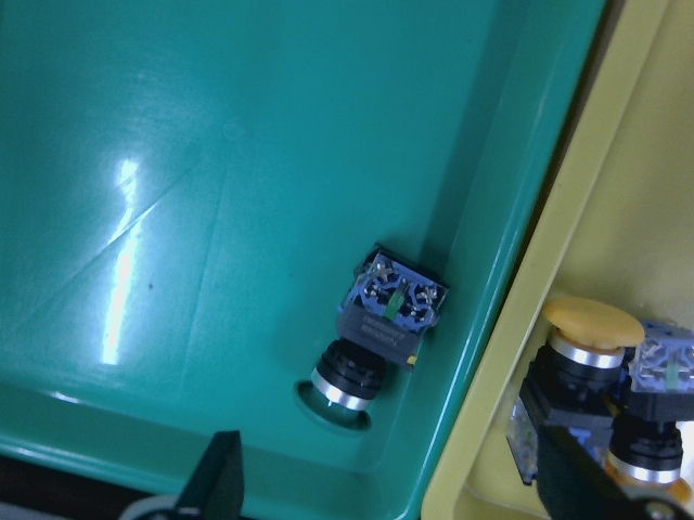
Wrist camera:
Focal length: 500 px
gripper lateral delta to the yellow button (centimeters; positive means right)	8
the yellow button forward distance from tips along the approach axis (centimeters)	4
